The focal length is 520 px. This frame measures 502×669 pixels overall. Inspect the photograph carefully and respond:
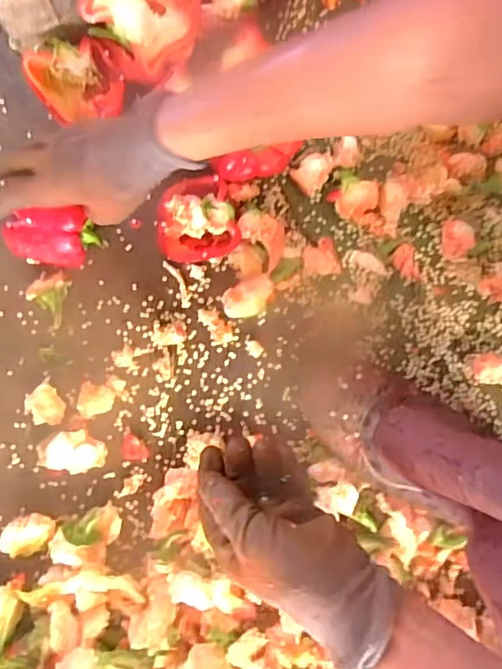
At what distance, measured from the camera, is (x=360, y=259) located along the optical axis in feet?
1.637

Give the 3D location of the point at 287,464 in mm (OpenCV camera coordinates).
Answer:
(26, 92, 389)

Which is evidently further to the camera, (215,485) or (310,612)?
(215,485)

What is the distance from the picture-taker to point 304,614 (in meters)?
0.313

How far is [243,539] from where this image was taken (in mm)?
338

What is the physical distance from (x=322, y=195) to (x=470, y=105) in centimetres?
25.3

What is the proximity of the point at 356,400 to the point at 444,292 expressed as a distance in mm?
142

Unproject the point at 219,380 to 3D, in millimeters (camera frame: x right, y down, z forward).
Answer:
(-30, 40, 504)

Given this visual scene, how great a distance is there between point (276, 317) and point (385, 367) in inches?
4.48

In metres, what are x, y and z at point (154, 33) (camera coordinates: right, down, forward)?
(-0.092, -0.289, 0.474)

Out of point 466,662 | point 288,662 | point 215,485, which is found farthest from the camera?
point 288,662

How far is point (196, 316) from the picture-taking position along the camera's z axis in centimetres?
50.6

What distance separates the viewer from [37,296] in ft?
1.619

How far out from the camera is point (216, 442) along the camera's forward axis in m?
0.490

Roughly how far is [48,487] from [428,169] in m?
0.466

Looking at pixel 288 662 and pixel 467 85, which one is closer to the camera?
pixel 467 85

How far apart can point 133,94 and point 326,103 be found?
12.04 inches

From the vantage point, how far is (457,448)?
0.926 feet

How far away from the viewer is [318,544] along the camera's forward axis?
1.100 feet

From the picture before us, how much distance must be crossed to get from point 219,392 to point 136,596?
182 mm

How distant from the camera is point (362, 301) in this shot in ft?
1.641

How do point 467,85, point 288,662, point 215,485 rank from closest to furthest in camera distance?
point 467,85 < point 215,485 < point 288,662

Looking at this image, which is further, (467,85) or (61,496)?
(61,496)
